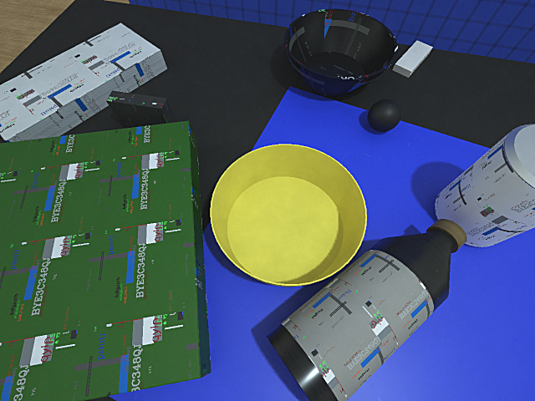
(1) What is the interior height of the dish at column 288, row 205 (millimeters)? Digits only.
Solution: 48
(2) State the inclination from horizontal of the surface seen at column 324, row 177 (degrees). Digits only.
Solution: 79
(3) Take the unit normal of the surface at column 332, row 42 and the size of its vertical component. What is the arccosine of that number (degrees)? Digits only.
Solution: 56
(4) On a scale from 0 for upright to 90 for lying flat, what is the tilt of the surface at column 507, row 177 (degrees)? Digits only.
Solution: 0
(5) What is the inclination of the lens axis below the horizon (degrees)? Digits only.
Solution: 63
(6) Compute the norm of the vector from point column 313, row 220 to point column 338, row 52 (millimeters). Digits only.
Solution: 287
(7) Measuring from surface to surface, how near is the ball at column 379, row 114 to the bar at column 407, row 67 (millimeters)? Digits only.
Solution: 98
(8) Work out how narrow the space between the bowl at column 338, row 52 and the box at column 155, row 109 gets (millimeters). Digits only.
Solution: 162
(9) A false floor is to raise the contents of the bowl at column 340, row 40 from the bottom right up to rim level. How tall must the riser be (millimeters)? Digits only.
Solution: 46
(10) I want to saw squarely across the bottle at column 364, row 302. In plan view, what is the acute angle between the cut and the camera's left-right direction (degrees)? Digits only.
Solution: 53
